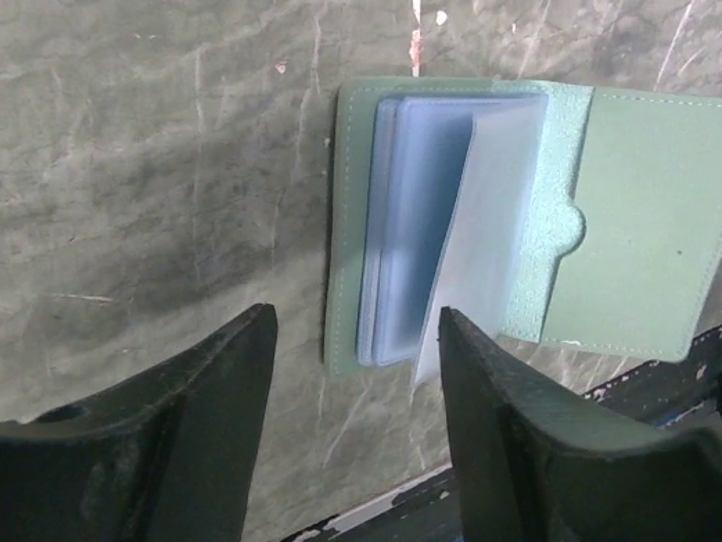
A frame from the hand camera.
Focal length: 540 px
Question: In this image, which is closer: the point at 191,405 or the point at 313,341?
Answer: the point at 191,405

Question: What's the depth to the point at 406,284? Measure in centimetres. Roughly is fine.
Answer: 18 centimeters

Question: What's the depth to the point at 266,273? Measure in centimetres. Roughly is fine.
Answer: 17 centimeters

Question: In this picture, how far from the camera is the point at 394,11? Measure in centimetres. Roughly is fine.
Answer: 15 centimeters

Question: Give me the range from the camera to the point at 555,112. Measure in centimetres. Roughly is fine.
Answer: 19 centimeters

